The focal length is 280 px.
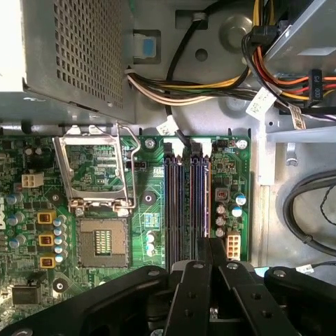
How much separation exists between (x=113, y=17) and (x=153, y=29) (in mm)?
63

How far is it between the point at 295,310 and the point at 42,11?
13.0 cm

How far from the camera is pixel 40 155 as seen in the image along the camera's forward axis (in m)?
0.224

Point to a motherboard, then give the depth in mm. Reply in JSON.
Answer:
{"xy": [106, 182], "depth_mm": 224}

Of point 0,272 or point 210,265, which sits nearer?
point 210,265

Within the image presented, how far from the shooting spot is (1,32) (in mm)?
76

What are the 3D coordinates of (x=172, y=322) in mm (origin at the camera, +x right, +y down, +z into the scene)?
(1, 42, 74)

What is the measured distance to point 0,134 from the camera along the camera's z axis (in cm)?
23.1

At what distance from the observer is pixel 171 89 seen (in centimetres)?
20.7

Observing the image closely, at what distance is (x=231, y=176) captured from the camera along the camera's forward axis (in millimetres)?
216

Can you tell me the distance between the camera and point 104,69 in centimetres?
14.8

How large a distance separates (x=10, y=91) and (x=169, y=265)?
0.584ft

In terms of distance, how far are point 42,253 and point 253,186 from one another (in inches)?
7.15

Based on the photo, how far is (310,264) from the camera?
227 millimetres

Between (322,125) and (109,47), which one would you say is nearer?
(109,47)

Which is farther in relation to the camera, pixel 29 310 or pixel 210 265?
pixel 29 310

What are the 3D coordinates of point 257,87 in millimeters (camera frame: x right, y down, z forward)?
(71, -63, 214)

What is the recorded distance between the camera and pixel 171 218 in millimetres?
217
